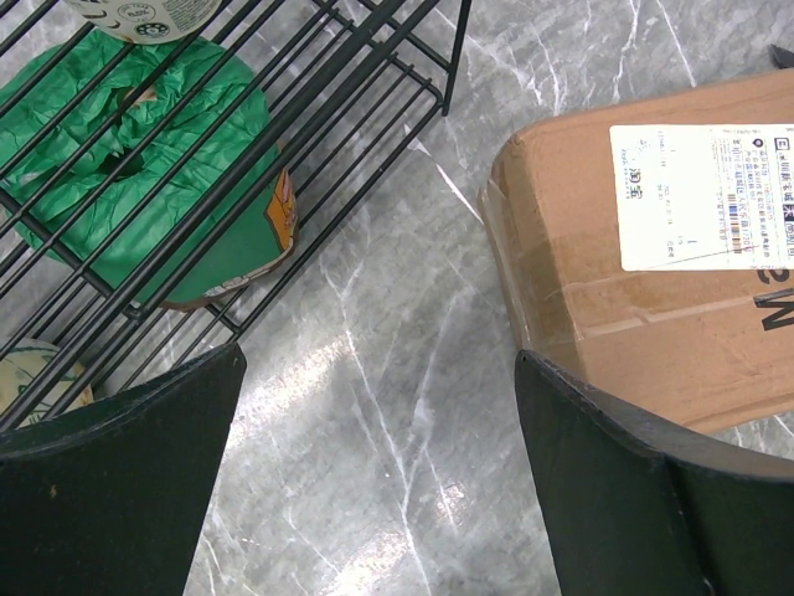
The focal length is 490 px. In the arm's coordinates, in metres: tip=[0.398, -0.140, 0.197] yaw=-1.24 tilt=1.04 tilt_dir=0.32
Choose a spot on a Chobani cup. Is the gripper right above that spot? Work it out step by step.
Chobani cup: pixel (153, 21)
Going straight down, the gripper lands at: (384, 369)
Error right in the image ≈ -0.089 m
Error up in the image ≈ 0.127 m
Image right, in the arm's axes = (cos(yaw), sin(yaw)) = (cos(-1.24), sin(-1.24)) = (0.325, -0.946)
Image up, in the arm's axes = (-sin(yaw), cos(yaw)) = (0.946, 0.325)
Move = error right × image right + error up × image up = -0.089 × (0.325, -0.946) + 0.127 × (0.946, 0.325) = (0.091, 0.125) m
Goal = tip + move = (0.398, -0.140) + (0.091, 0.125) = (0.489, -0.015) m
Distance to move = √(0.091² + 0.125²) = 0.155 m
Lined up (within 0.02 m)? 0.155 ≥ 0.02, so no
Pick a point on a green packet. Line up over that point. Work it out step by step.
Green packet: pixel (261, 239)
Going straight down, the gripper lands at: (384, 369)
Error right in the image ≈ -0.067 m
Error up in the image ≈ 0.066 m
Image right, in the arm's axes = (cos(yaw), sin(yaw)) = (cos(-1.24), sin(-1.24)) = (0.325, -0.946)
Image up, in the arm's axes = (-sin(yaw), cos(yaw)) = (0.946, 0.325)
Move = error right × image right + error up × image up = -0.067 × (0.325, -0.946) + 0.066 × (0.946, 0.325) = (0.041, 0.085) m
Goal = tip + move = (0.398, -0.140) + (0.041, 0.085) = (0.439, -0.055) m
Distance to move = √(0.041² + 0.085²) = 0.094 m
Lined up before moving (within 0.02 m)? 0.094 ≥ 0.02, so no
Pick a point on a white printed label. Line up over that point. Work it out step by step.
White printed label: pixel (704, 191)
Going straight down, the gripper lands at: (384, 369)
Error right in the image ≈ 0.159 m
Error up in the image ≈ 0.087 m
Image right, in the arm's axes = (cos(yaw), sin(yaw)) = (cos(-1.24), sin(-1.24)) = (0.325, -0.946)
Image up, in the arm's axes = (-sin(yaw), cos(yaw)) = (0.946, 0.325)
Move = error right × image right + error up × image up = 0.159 × (0.325, -0.946) + 0.087 × (0.946, 0.325) = (0.134, -0.122) m
Goal = tip + move = (0.398, -0.140) + (0.134, -0.122) = (0.532, -0.262) m
Distance to move = √(0.134² + (-0.122)²) = 0.181 m
Lined up before moving (within 0.02 m)? 0.181 ≥ 0.02, so no
